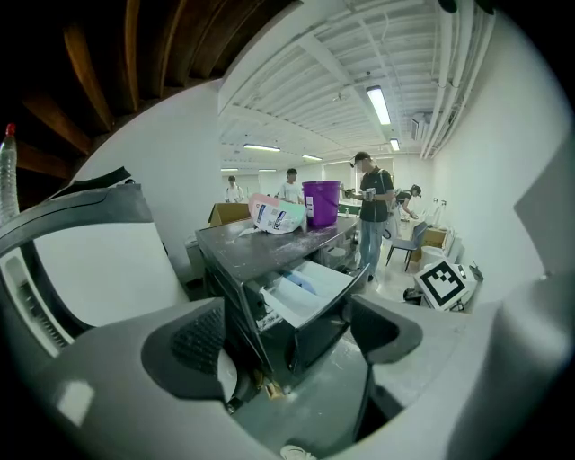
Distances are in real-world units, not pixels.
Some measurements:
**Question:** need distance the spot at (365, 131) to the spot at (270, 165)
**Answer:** About 3.187 meters apart.

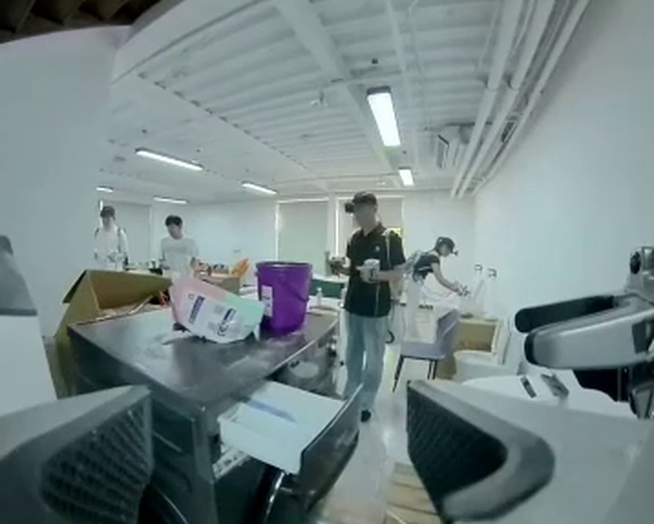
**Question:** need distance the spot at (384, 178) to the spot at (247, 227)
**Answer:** About 2.742 meters apart.

